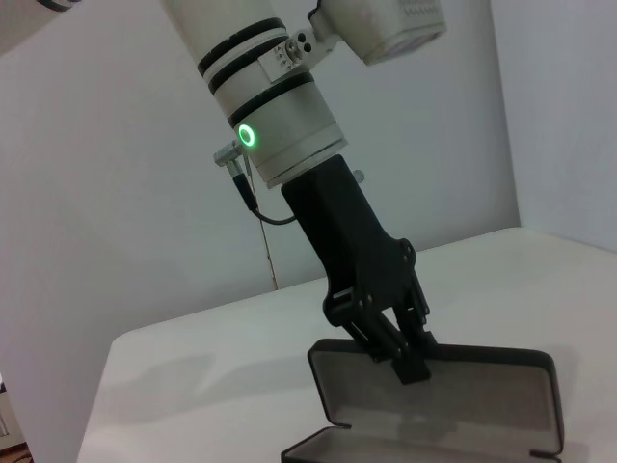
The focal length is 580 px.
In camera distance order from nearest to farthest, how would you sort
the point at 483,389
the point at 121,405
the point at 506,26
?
the point at 483,389
the point at 121,405
the point at 506,26

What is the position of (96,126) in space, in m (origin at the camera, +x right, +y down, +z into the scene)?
(-0.266, -0.130, 0.717)

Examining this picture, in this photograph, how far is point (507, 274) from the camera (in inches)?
26.96

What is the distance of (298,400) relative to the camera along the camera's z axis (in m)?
0.51

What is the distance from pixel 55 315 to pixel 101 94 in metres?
0.29

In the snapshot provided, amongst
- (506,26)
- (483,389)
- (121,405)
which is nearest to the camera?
(483,389)

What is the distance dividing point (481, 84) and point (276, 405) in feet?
1.68

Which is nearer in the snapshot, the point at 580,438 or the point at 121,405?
the point at 580,438

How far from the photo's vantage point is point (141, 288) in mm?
777

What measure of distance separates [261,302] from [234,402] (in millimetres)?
234

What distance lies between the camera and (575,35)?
0.63 metres

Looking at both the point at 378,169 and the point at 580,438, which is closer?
the point at 580,438

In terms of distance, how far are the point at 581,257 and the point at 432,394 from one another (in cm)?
38.7

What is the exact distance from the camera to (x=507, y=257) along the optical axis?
737 mm

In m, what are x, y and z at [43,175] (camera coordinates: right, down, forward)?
(-0.332, -0.071, 0.721)

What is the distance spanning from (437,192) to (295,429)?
446 mm

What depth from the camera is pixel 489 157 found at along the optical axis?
814mm

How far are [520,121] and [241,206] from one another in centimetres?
38.0

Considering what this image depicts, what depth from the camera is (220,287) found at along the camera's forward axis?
2.608 ft

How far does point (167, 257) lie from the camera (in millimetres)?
772

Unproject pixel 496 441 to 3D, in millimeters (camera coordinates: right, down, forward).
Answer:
(117, 134, 380)

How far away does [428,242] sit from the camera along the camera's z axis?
0.83 m

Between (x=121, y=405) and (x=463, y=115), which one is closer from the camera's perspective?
(x=121, y=405)
